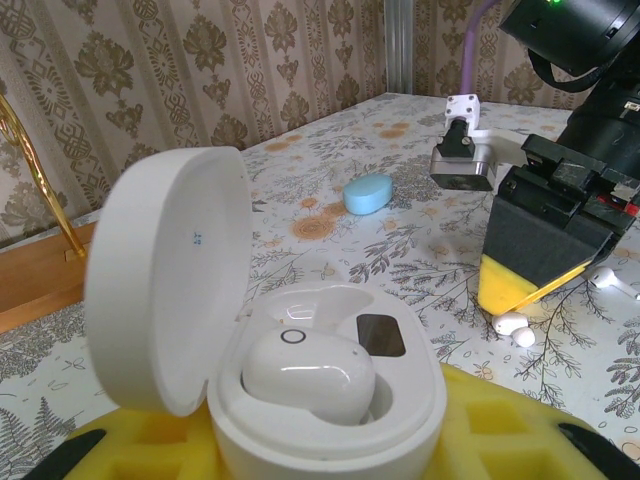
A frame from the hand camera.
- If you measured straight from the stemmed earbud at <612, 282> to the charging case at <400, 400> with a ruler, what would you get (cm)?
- 29.7 centimeters.
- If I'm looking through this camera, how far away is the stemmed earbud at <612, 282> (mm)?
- 279 millimeters.
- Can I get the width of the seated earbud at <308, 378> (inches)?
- 0.5 inches.
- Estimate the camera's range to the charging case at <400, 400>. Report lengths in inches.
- 2.3 inches.
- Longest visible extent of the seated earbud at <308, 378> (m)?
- 0.021 meters.
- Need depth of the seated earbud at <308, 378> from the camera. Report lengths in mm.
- 57 millimeters.
